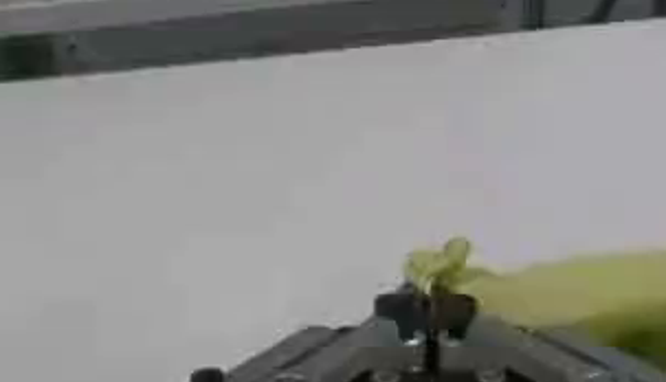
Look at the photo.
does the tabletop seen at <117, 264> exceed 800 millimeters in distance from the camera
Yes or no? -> no
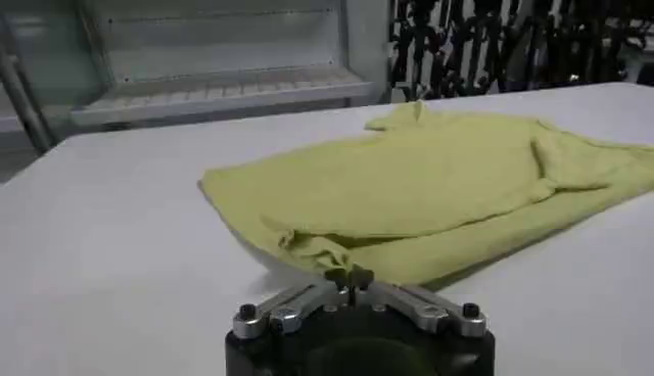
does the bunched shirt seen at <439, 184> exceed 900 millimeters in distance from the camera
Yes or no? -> no
